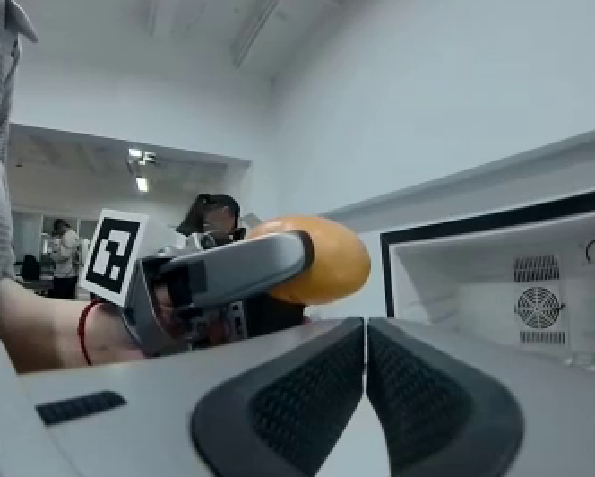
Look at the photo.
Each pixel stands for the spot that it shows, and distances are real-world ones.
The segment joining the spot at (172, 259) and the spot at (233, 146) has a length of 2.5 metres.
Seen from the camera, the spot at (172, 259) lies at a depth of 0.2 metres.
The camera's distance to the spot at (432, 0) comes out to 0.9 metres.
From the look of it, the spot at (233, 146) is 2.5 metres from the camera.
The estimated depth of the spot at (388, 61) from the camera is 1.2 metres.
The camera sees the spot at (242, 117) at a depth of 2.5 metres.
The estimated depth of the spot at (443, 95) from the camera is 0.9 metres.
